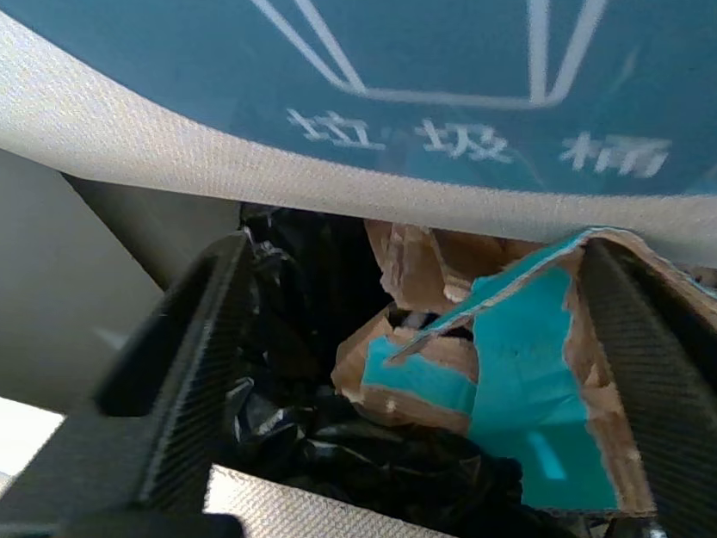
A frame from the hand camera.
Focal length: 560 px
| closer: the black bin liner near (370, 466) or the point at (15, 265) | the black bin liner near (370, 466) |
